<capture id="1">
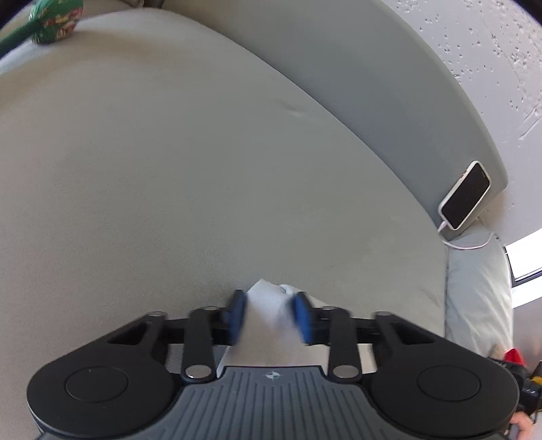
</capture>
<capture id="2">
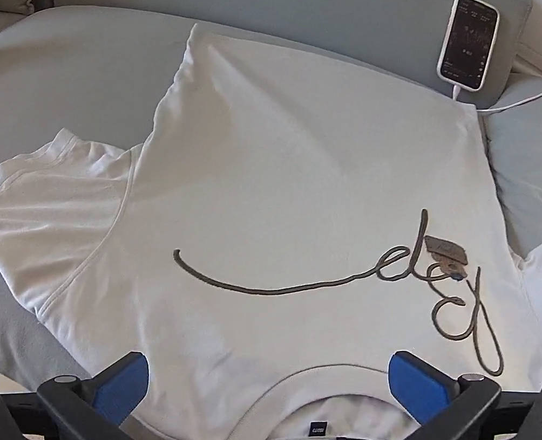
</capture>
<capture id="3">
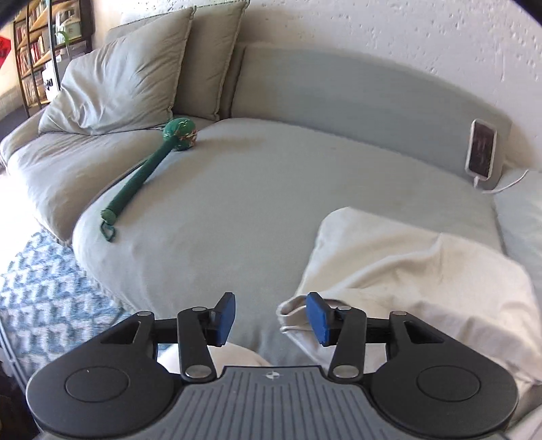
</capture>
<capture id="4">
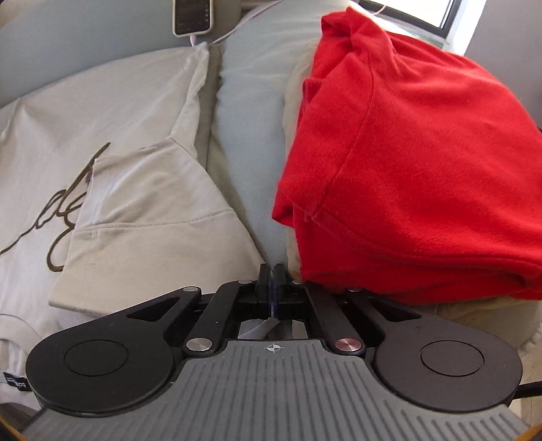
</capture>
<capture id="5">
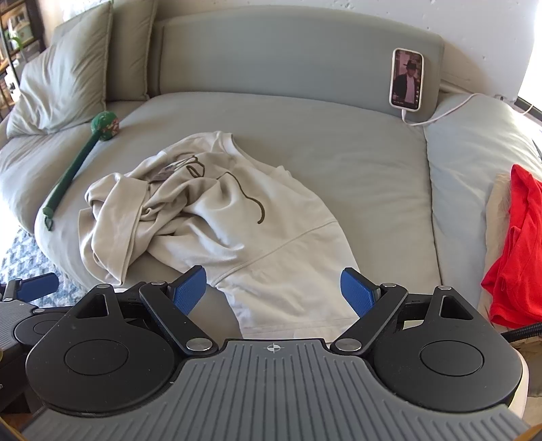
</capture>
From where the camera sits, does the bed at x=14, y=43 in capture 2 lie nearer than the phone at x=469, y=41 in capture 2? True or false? True
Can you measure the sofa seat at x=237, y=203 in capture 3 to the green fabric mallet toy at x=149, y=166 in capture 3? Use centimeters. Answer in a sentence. The straight-line distance between the sofa seat at x=237, y=203 in capture 3 and the green fabric mallet toy at x=149, y=166 in capture 3 is 20.0 cm.
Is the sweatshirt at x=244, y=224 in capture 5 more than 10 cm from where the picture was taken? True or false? True
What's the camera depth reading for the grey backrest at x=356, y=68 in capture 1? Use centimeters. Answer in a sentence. The photo places the grey backrest at x=356, y=68 in capture 1 at a depth of 36.9 cm.
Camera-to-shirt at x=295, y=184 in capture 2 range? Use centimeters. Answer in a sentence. The distance from the camera to the shirt at x=295, y=184 in capture 2 comes out to 36.5 cm.
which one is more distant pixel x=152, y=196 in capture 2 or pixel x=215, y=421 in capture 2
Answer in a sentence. Of pixel x=152, y=196 in capture 2 and pixel x=215, y=421 in capture 2, the camera is farther from pixel x=152, y=196 in capture 2.
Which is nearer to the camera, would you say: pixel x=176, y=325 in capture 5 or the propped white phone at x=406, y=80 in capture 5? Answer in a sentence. Looking at pixel x=176, y=325 in capture 5 and the propped white phone at x=406, y=80 in capture 5, the camera sits closer to pixel x=176, y=325 in capture 5.
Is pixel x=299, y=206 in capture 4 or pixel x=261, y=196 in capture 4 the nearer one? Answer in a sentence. Checking pixel x=299, y=206 in capture 4 against pixel x=261, y=196 in capture 4, the one with less depth is pixel x=299, y=206 in capture 4.
